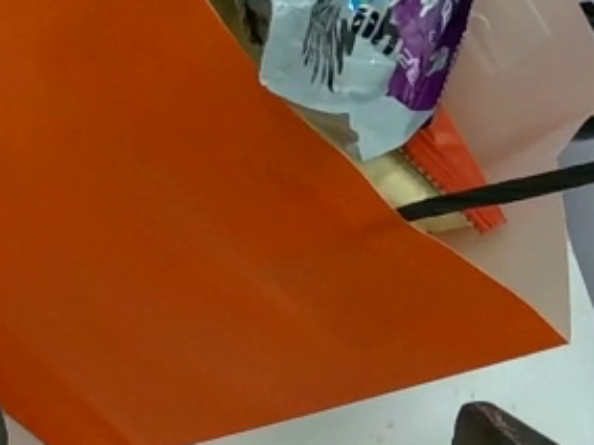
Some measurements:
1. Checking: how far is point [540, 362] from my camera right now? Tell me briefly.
Somewhere near 69.4 centimetres.
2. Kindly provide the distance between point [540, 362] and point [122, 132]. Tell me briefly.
Looks like 57.0 centimetres.
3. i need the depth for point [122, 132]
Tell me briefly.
Its depth is about 20.0 centimetres.
